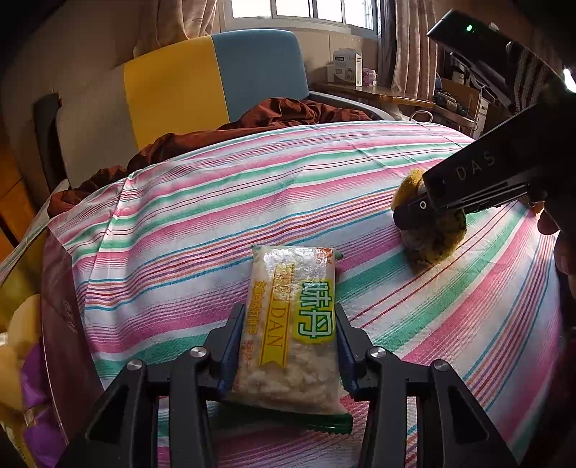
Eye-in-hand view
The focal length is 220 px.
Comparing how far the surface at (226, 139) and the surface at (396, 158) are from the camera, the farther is the surface at (226, 139).
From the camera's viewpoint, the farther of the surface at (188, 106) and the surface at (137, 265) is the surface at (188, 106).
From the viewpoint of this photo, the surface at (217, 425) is 8.1 centimetres away.
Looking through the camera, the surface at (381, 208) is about 19.8 centimetres away.
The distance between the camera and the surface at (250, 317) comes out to 10.4 centimetres.
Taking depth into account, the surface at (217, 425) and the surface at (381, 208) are 21.5 centimetres apart.
